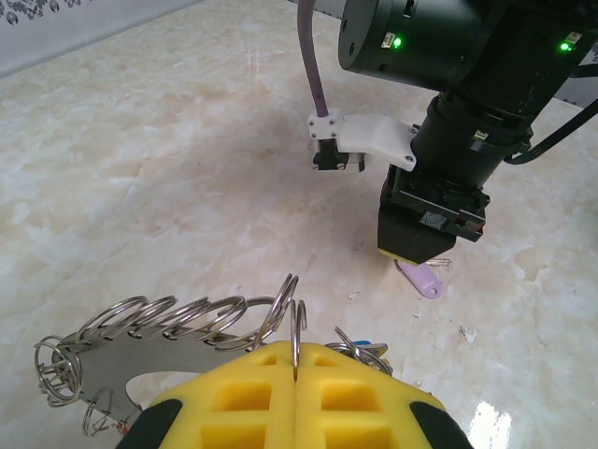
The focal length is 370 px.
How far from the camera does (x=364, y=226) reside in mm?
356

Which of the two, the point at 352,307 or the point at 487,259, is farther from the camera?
the point at 487,259

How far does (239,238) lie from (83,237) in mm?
136

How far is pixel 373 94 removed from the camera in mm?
511

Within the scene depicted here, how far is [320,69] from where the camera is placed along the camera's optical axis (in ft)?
1.77

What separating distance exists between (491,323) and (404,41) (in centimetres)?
23.9

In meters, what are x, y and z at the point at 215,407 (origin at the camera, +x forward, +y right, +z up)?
(0.068, -0.014, -0.033)

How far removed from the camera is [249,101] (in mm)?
473

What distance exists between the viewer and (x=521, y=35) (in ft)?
0.56

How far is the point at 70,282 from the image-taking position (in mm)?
293

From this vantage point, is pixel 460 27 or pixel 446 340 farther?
pixel 446 340

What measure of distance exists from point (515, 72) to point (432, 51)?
0.150 feet

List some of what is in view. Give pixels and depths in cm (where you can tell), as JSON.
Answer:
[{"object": "lilac key", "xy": [421, 279], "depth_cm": 32.1}, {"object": "blue key", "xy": [368, 347]}, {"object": "keyring", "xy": [140, 369]}]

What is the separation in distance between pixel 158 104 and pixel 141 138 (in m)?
0.07

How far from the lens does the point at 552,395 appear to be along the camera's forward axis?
0.880 ft

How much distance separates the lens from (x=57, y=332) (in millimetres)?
266

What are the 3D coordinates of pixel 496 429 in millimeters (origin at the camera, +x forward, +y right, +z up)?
(250, 140, -139)

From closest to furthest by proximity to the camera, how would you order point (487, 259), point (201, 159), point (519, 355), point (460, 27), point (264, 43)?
point (460, 27) → point (519, 355) → point (487, 259) → point (201, 159) → point (264, 43)
